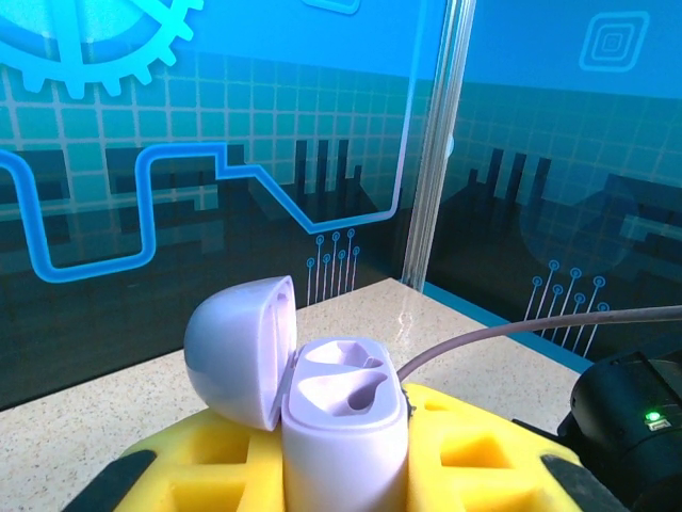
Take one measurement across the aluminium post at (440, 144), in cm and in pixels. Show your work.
Real size ≈ 5.3 cm
Opposite edges: (424, 142), (451, 146)
Size in the image = √((451 - 424)² + (146 - 142)²) = 27 px
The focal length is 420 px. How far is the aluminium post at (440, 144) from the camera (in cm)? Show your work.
Distance = focal length × real size / size in the image = 420 × 5.3 / 27 = 82.4 cm
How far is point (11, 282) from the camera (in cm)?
44.1
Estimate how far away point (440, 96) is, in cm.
77.3
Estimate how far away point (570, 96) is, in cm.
63.6
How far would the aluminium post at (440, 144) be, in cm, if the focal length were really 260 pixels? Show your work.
Distance = focal length × real size / size in the image = 260 × 5.3 / 27 = 51.0 cm
